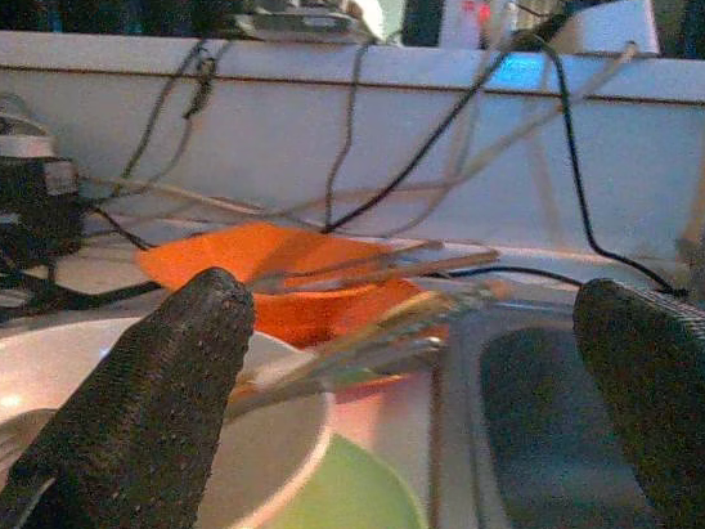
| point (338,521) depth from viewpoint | 22.6 cm |
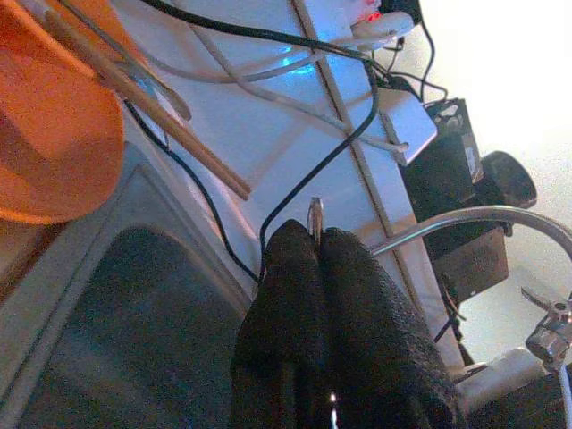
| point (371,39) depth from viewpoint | 34.4 cm |
